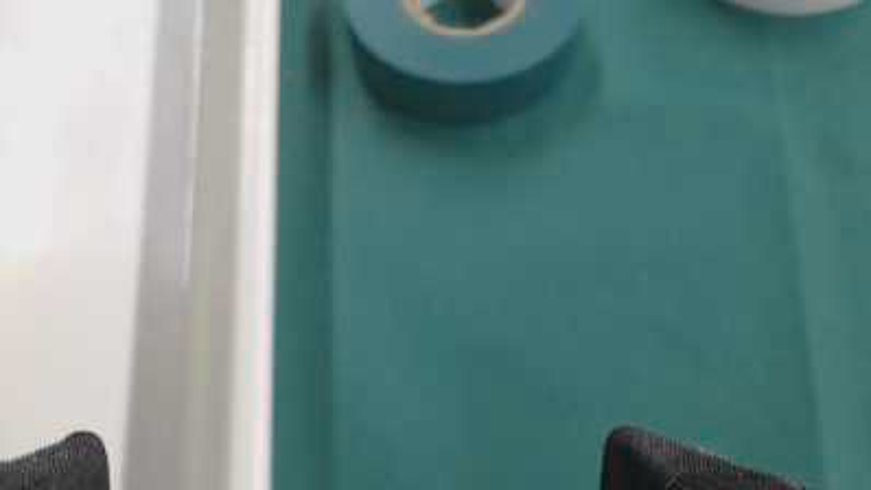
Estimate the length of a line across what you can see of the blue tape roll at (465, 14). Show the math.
Actual span ≈ 6.7 cm
Edges: (349, 16), (581, 16)
Span in the image = 581 − 349 = 232 px
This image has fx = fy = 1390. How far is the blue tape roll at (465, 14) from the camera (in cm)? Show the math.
Distance from the camera = focal length × actual span ÷ span in the image = 1390 × 6.7 ÷ 232 = 40.1 cm
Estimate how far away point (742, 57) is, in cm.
41.4
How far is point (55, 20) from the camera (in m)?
0.432
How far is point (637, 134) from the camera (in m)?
0.402
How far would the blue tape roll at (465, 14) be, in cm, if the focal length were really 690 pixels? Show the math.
Distance from the camera = focal length × actual span ÷ span in the image = 690 × 6.7 ÷ 232 = 19.9 cm
